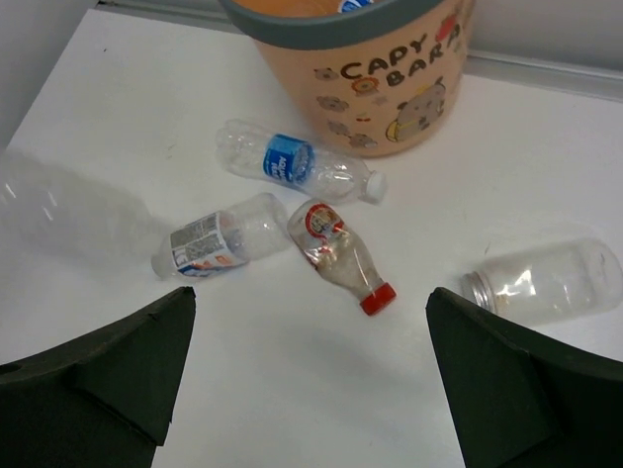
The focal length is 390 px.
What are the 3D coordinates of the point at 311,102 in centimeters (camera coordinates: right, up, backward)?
(0.0, 13.2, -39.3)

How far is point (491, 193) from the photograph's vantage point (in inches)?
17.55

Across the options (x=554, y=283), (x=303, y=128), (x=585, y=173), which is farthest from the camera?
(x=303, y=128)

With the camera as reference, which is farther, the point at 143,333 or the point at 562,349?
the point at 143,333

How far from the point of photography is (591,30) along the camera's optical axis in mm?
438

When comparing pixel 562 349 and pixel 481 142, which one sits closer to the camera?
pixel 562 349

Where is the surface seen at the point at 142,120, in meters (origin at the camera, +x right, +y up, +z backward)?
(-0.275, 0.186, -0.638)

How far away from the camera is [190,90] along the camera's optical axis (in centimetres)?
62.6

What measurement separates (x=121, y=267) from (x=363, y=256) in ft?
1.18

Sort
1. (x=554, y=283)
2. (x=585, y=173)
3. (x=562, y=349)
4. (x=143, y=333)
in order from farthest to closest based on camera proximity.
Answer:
1. (x=585, y=173)
2. (x=554, y=283)
3. (x=143, y=333)
4. (x=562, y=349)

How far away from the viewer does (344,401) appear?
428 mm

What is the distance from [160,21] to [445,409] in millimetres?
756

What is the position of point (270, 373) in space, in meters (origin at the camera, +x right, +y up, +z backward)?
(-0.049, -0.166, -0.461)

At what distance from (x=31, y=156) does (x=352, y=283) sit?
631 millimetres

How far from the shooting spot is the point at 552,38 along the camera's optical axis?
46.8 centimetres

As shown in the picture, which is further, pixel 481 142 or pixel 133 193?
pixel 133 193

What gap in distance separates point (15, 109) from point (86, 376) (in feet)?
3.16

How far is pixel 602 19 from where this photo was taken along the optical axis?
423mm

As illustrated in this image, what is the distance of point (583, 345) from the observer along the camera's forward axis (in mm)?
378

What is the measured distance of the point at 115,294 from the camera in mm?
556

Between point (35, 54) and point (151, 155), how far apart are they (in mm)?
450

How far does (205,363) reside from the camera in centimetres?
48.8

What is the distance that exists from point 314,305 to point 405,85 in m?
0.26
